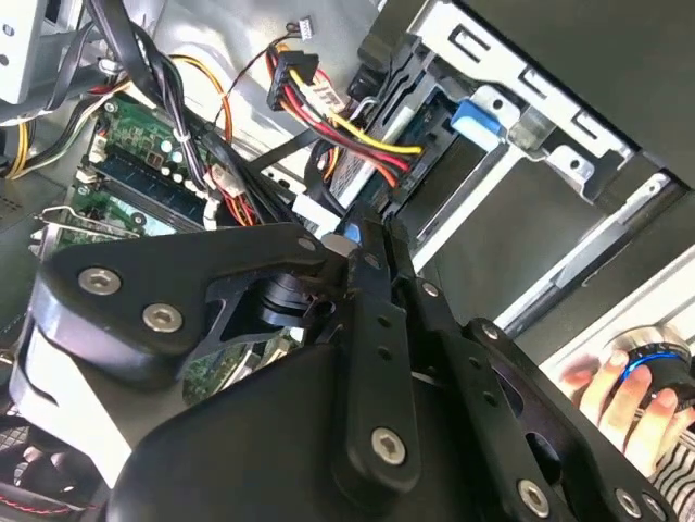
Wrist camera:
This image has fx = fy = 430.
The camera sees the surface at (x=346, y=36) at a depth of 27.3 cm.
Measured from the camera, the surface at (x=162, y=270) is 7.9 cm away.
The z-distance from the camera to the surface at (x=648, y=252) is 14.7 cm.
